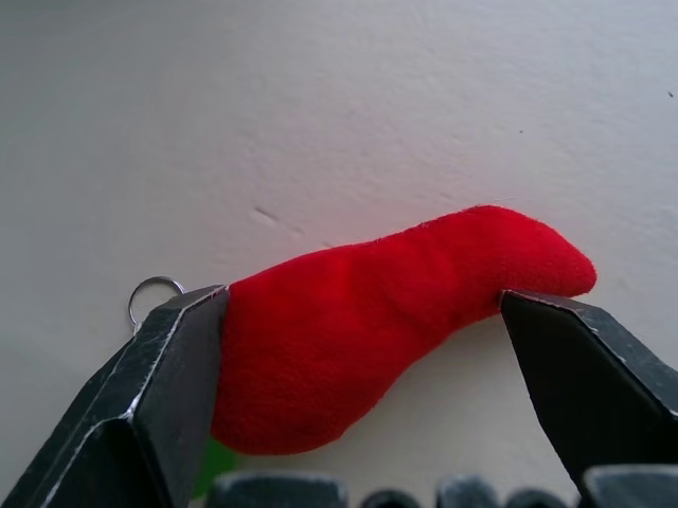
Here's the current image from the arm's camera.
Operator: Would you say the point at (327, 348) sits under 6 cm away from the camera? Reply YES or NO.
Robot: NO
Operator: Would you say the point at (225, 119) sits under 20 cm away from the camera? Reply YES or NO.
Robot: YES
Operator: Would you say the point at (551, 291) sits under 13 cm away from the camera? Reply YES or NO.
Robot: YES
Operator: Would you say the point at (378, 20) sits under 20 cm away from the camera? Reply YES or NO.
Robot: YES
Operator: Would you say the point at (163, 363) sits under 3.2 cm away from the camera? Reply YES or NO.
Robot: NO
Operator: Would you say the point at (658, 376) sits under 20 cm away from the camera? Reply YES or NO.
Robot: YES
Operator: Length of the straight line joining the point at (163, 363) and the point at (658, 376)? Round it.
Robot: 7 cm
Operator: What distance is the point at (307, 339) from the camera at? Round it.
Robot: 9 cm
